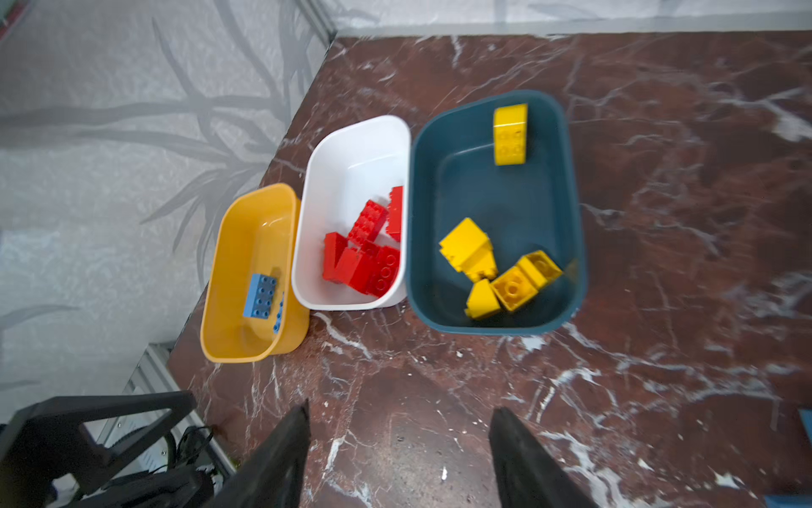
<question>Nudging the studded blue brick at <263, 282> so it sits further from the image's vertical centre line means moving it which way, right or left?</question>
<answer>Left.</answer>
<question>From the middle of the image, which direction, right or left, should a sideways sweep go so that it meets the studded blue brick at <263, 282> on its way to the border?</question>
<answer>Left.</answer>
